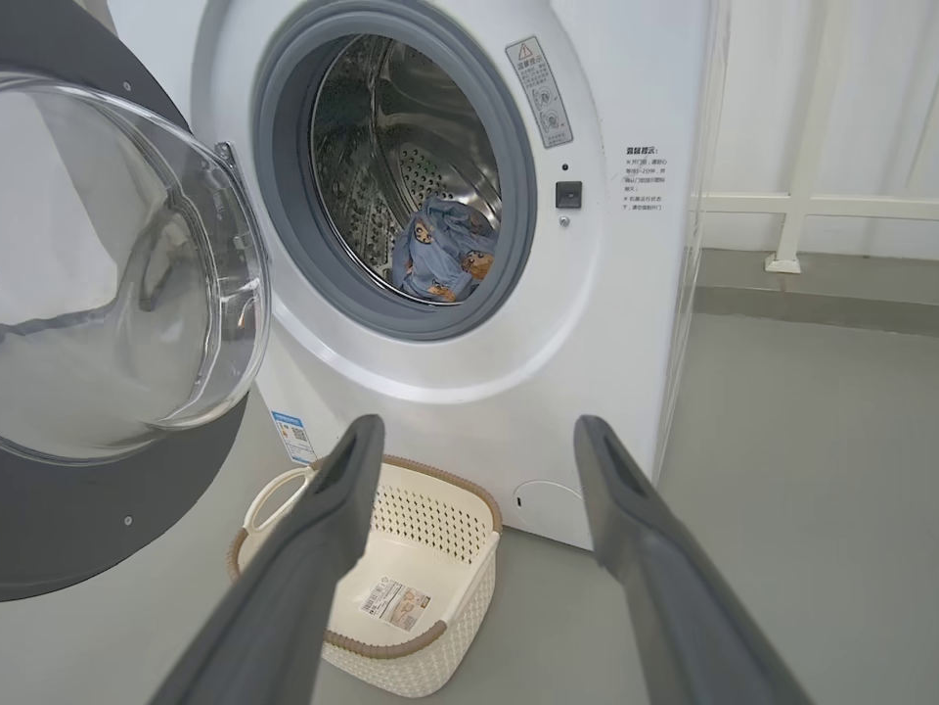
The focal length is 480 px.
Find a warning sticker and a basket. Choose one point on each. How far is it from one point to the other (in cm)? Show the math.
Warning sticker: at (526, 55), depth ≈ 34.5 cm
Basket: at (413, 593), depth ≈ 58.1 cm
Offset across the image ≈ 51.9 cm
Depth offset = 58.1 - 34.5 = 23.6 cm
Straight-line distance = √(offset across the image² + depth offset²) = √(51.9² + 23.6²) = 57.0 cm
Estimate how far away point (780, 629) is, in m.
0.482
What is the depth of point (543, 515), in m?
0.580
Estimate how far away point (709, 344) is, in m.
0.957
